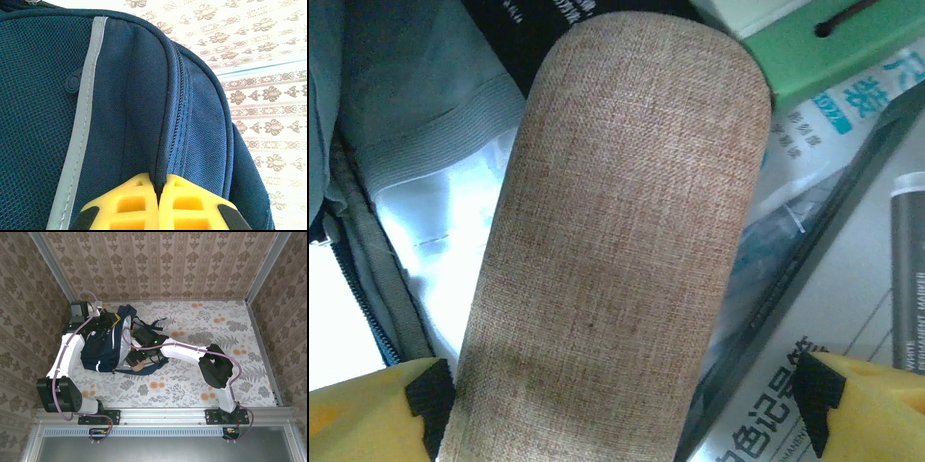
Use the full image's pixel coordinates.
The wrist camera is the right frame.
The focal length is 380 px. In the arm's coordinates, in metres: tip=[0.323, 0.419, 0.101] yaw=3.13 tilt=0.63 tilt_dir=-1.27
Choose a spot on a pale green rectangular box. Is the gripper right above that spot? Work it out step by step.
Pale green rectangular box: at (829, 58)
Spot straight below the gripper: (624, 373)
Offset right in the picture ≈ 0.055 m
Offset up in the picture ≈ 0.080 m
Picture right, in the arm's axes = (cos(yaw), sin(yaw)) = (cos(3.13), sin(3.13)) = (-1.000, 0.012)
Picture up, in the arm's axes = (-sin(yaw), cos(yaw)) = (-0.012, -1.000)
Move = offset right × picture right + offset up × picture up = 0.055 × (-1.000, 0.012) + 0.080 × (-0.012, -1.000) = (-0.056, -0.079) m
New position = tip + move = (0.323, 0.419) + (-0.056, -0.079) = (0.267, 0.340) m
Length of the move = √((-0.056)² + (-0.079)²) = 0.097 m
Lined up (within 0.02 m)? 0.097 ≥ 0.02, so no
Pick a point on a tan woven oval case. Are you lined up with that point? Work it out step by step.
Tan woven oval case: at (617, 222)
Spot straight below the gripper: (624, 373)
Offset right in the picture ≈ 0.002 m
Offset up in the picture ≈ 0.036 m
Picture right, in the arm's axes = (cos(yaw), sin(yaw)) = (cos(3.13), sin(3.13)) = (-1.000, 0.012)
Picture up, in the arm's axes = (-sin(yaw), cos(yaw)) = (-0.012, -1.000)
Move = offset right × picture right + offset up × picture up = 0.002 × (-1.000, 0.012) + 0.036 × (-0.012, -1.000) = (-0.002, -0.036) m
New position = tip + move = (0.323, 0.419) + (-0.002, -0.036) = (0.321, 0.383) m
Length of the move = √((-0.002)² + (-0.036)²) = 0.036 m
Lined up (within 0.02 m)? 0.036 ≥ 0.02, so no
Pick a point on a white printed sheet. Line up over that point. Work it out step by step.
White printed sheet: at (848, 318)
Spot straight below the gripper: (624, 373)
Offset right in the picture ≈ 0.055 m
Offset up in the picture ≈ 0.013 m
Picture right, in the arm's axes = (cos(yaw), sin(yaw)) = (cos(3.13), sin(3.13)) = (-1.000, 0.012)
Picture up, in the arm's axes = (-sin(yaw), cos(yaw)) = (-0.012, -1.000)
Move = offset right × picture right + offset up × picture up = 0.055 × (-1.000, 0.012) + 0.013 × (-0.012, -1.000) = (-0.055, -0.012) m
New position = tip + move = (0.323, 0.419) + (-0.055, -0.012) = (0.268, 0.407) m
Length of the move = √((-0.055)² + (-0.012)²) = 0.056 m
Lined up before the move (within 0.02 m)? 0.056 ≥ 0.02, so no
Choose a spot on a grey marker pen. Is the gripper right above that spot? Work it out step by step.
Grey marker pen: at (911, 279)
Spot straight below the gripper: (624, 373)
Offset right in the picture ≈ 0.069 m
Offset up in the picture ≈ 0.022 m
Picture right, in the arm's axes = (cos(yaw), sin(yaw)) = (cos(3.13), sin(3.13)) = (-1.000, 0.012)
Picture up, in the arm's axes = (-sin(yaw), cos(yaw)) = (-0.012, -1.000)
Move = offset right × picture right + offset up × picture up = 0.069 × (-1.000, 0.012) + 0.022 × (-0.012, -1.000) = (-0.069, -0.021) m
New position = tip + move = (0.323, 0.419) + (-0.069, -0.021) = (0.254, 0.398) m
Length of the move = √((-0.069)² + (-0.021)²) = 0.072 m
Lined up (within 0.02 m)? 0.072 ≥ 0.02, so no
